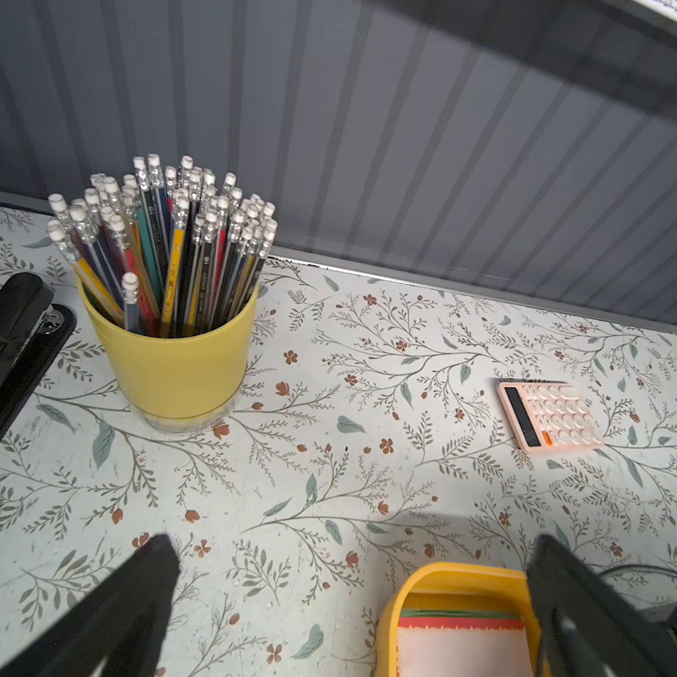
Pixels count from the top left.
Should you shift left or right to be lined up with the black stapler @ (x=26, y=328)? -> Left
How much does the wrist need to advance for the fingertips to be even with the black stapler @ (x=26, y=328)? [cm] -> Roughly 22.9 centimeters
